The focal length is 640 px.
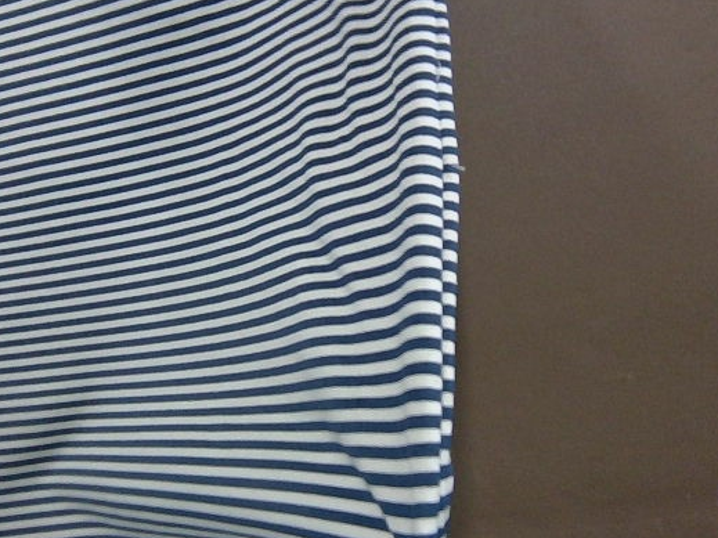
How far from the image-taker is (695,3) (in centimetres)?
23.1

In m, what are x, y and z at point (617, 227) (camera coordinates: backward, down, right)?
(-0.245, -0.016, 0.100)

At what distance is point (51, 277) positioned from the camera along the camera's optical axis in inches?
10.55

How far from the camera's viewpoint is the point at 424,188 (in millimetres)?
211

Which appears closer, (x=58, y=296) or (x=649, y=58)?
(x=649, y=58)

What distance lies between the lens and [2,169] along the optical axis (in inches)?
11.03

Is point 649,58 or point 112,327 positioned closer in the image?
point 649,58

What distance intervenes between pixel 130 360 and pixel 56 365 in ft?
0.10

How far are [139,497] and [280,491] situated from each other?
59 millimetres

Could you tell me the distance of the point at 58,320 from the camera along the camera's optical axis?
0.26 meters

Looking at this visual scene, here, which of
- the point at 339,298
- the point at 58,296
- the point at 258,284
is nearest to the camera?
the point at 339,298

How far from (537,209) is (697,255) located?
61mm

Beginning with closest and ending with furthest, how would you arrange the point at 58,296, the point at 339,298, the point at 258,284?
1. the point at 339,298
2. the point at 258,284
3. the point at 58,296

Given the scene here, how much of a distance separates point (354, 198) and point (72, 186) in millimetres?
130

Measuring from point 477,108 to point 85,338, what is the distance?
18.3 cm

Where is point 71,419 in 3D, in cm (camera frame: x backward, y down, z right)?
(-25.5, 6.0, -11.4)

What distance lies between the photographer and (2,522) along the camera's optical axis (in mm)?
251

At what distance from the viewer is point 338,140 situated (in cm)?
23.9

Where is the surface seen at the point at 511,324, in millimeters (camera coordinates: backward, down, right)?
(-258, 22, 61)

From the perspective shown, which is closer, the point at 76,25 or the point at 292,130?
the point at 292,130

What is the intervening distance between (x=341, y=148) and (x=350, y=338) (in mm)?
72

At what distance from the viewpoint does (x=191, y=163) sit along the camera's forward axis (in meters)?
0.27

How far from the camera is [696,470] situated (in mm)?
248
